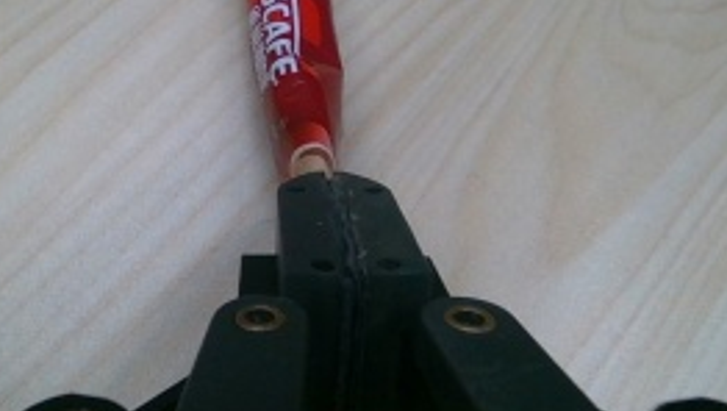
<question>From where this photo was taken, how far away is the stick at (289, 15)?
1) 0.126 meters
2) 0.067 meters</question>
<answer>1) 0.126 meters</answer>
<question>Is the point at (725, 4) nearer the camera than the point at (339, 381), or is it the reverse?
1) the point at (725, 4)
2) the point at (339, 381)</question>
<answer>2) the point at (339, 381)</answer>
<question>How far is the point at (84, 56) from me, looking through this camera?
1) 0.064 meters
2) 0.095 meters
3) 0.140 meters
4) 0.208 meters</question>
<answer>3) 0.140 meters</answer>
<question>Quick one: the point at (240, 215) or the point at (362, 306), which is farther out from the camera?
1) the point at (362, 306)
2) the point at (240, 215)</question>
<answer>2) the point at (240, 215)</answer>
